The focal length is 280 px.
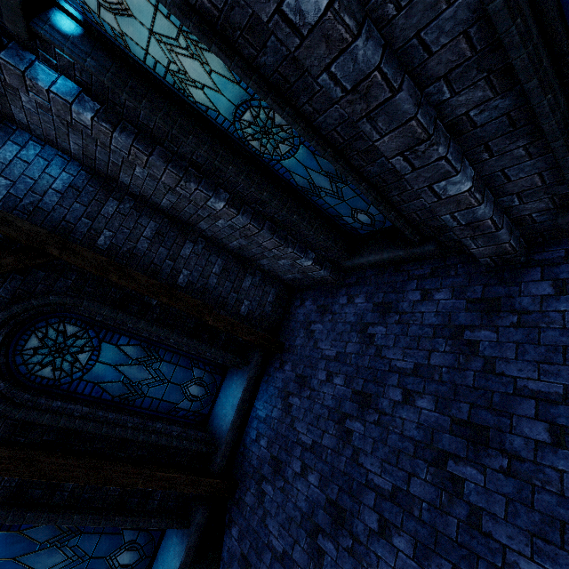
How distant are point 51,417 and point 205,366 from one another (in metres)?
2.67

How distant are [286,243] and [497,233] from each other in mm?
3067

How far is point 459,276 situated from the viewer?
3.99m

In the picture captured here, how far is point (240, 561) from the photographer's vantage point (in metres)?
4.71

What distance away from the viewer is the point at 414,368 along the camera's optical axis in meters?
3.89

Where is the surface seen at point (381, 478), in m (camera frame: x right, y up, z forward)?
(1.22, -2.44, 3.58)

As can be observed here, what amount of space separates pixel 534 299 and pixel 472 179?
1601 mm

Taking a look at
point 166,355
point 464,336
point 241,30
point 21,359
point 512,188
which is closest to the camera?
point 241,30

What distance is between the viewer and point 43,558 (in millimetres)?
4520

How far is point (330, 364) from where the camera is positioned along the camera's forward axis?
16.8ft

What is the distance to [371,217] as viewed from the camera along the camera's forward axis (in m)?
4.39

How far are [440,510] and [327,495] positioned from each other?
1596 millimetres

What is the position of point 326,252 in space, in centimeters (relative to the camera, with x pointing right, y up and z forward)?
(80, 60, 541)

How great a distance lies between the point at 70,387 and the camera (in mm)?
4898

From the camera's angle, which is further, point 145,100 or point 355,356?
point 355,356

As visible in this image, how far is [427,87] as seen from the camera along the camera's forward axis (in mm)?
2281

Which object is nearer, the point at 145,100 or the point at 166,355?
the point at 145,100

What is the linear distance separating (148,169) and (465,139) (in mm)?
4055

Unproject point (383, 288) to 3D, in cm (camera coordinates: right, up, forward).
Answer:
(173, -7, 496)

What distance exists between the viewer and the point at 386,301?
4.78 metres

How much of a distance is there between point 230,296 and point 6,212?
12.6ft

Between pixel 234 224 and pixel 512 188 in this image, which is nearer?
pixel 512 188

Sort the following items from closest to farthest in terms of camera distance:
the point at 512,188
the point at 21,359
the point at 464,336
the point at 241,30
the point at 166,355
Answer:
the point at 241,30 → the point at 512,188 → the point at 464,336 → the point at 21,359 → the point at 166,355
